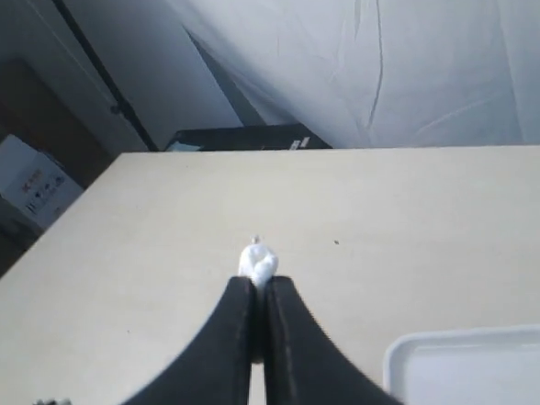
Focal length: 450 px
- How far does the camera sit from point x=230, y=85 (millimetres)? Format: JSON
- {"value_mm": 1275}
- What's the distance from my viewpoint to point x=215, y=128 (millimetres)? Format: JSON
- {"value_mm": 1441}
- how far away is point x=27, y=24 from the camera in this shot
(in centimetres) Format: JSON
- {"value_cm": 166.0}
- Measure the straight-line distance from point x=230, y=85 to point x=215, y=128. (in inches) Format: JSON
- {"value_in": 7.9}
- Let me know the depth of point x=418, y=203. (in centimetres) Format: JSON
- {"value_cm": 56.8}
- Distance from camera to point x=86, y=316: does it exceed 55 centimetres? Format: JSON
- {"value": true}
